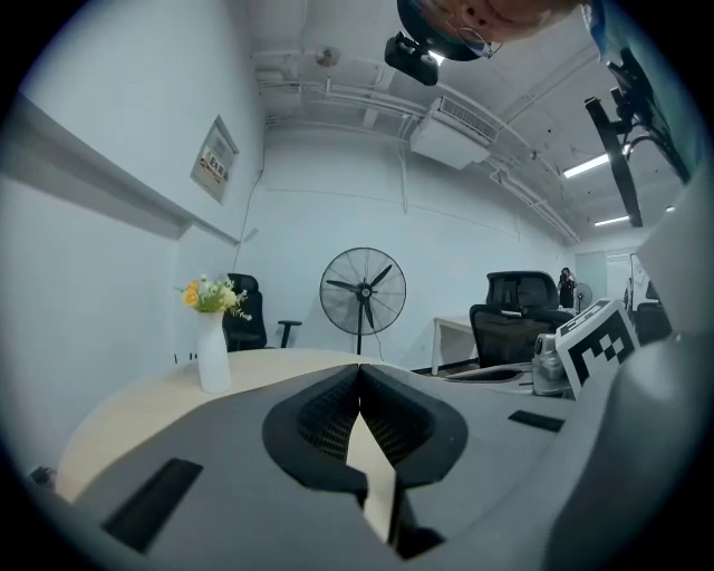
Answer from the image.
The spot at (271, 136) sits 1.65 m from the camera.
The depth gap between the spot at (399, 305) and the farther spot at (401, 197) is 0.46 m.
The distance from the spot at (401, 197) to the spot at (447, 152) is 0.96 m.
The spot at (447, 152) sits 1.77 m from the camera.
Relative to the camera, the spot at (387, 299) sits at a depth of 1.58 m.
